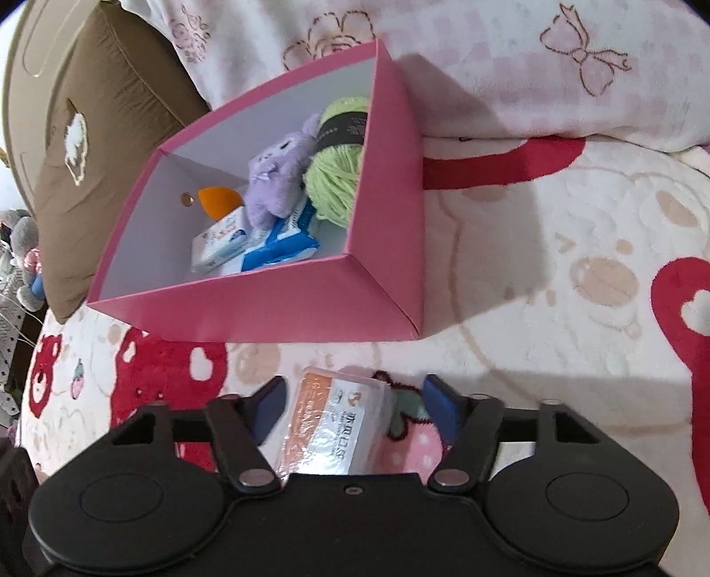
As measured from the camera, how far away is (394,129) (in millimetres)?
186

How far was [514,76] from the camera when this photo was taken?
0.605ft

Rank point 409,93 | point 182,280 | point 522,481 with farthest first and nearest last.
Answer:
point 182,280
point 409,93
point 522,481

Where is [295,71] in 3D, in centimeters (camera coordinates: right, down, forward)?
(-4.9, -19.9, 22.5)

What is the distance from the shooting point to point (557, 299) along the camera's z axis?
0.174 metres

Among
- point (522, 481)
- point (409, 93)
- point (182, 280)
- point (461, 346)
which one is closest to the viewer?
point (522, 481)

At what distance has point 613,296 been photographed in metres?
0.156

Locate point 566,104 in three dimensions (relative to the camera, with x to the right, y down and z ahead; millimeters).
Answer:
(168, -158, 181)

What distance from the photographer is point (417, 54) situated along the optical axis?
20.8 centimetres

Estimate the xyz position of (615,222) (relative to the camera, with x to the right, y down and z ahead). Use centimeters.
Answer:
(18.3, -5.8, 16.9)

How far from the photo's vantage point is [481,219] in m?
0.218

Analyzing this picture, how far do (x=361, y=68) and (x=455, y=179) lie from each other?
12.2 centimetres

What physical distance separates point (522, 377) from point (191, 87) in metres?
0.472

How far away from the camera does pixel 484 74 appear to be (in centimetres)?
19.6

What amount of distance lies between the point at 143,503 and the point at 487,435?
0.247 ft

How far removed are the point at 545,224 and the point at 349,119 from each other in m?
0.159

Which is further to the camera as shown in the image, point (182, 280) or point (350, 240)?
point (182, 280)

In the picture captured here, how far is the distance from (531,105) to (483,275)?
152 mm

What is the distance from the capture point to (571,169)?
19.8 centimetres

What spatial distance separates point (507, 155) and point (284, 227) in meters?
0.194

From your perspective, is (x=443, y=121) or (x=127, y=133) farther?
(x=127, y=133)

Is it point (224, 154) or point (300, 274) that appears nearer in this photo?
point (300, 274)

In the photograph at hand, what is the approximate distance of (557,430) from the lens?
7.2 cm
